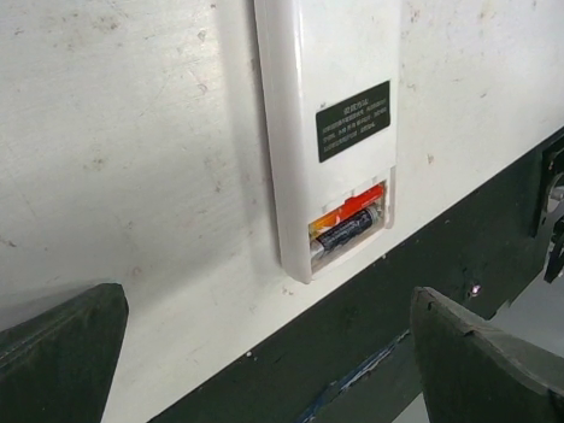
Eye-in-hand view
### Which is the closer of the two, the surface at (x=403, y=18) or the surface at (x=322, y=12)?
surface at (x=322, y=12)

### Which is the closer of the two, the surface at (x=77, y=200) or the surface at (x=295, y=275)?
surface at (x=77, y=200)

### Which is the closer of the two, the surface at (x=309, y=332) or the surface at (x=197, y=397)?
surface at (x=197, y=397)

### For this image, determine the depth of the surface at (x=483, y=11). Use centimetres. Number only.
24

